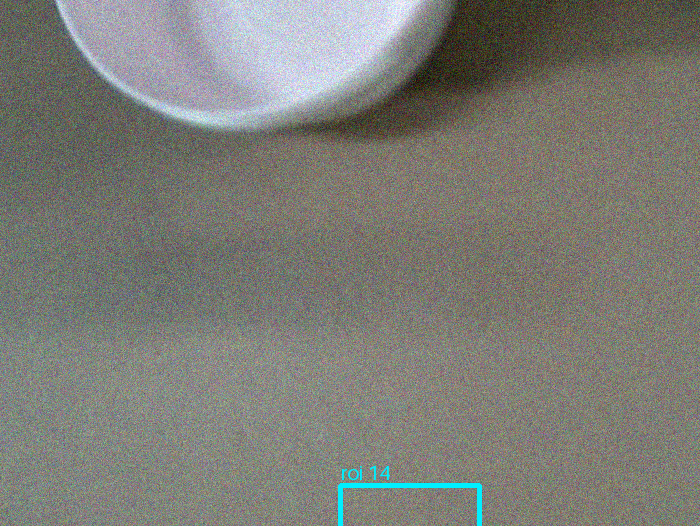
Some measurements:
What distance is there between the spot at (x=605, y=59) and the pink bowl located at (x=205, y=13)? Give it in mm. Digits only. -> 124
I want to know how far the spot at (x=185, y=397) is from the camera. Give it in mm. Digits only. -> 260
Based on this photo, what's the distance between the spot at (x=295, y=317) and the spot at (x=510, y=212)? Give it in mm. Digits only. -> 74
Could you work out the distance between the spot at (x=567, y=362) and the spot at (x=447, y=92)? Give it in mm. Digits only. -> 89
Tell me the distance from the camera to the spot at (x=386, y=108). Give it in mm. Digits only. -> 244
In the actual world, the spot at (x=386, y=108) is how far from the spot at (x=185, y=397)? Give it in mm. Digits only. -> 111
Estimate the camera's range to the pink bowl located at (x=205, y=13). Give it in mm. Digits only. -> 247
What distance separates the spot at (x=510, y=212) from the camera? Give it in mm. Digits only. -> 231
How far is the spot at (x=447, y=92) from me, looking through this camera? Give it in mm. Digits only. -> 238
